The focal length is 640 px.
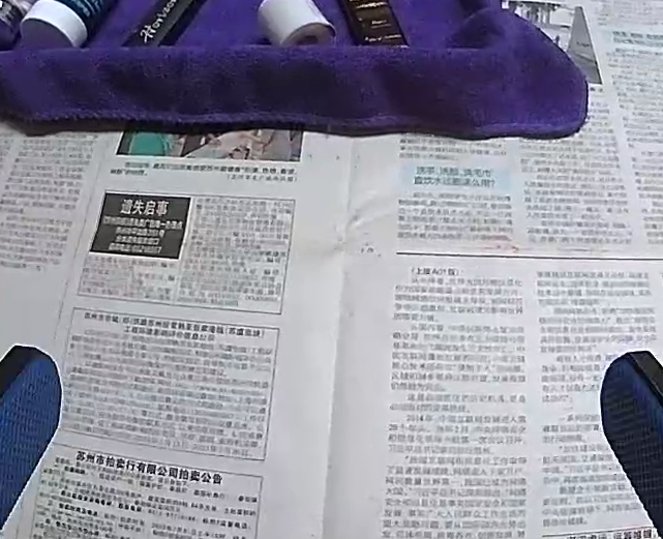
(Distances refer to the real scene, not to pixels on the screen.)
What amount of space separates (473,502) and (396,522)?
28 mm

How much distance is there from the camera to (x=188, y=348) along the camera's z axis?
0.803ft

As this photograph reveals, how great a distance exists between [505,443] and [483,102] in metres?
0.144

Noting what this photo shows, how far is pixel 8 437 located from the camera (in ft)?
0.298

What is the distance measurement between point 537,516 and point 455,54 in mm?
187

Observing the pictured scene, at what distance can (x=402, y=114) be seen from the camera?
0.899 feet

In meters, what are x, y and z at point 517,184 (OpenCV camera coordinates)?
(0.081, -0.036, 0.269)

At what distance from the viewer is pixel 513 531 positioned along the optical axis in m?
0.209

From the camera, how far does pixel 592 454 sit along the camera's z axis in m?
0.219

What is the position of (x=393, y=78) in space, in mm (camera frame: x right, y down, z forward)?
(27, -81, 261)

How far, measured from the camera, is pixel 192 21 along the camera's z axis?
31.4 cm

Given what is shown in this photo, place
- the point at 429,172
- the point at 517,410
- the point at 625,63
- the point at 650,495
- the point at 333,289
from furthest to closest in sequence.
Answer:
the point at 625,63, the point at 429,172, the point at 333,289, the point at 517,410, the point at 650,495

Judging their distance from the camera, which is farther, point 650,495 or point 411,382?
point 411,382

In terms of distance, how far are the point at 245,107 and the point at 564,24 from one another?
0.582ft

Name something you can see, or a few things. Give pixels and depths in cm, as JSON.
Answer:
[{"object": "black tube", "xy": [170, 9], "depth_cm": 30.4}, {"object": "purple towel", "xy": [216, 97], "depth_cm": 27.5}, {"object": "white roll", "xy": [294, 15], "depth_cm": 27.6}]

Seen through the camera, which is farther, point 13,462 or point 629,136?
point 629,136

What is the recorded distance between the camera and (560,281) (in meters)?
0.249

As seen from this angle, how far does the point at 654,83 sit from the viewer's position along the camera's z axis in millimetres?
290
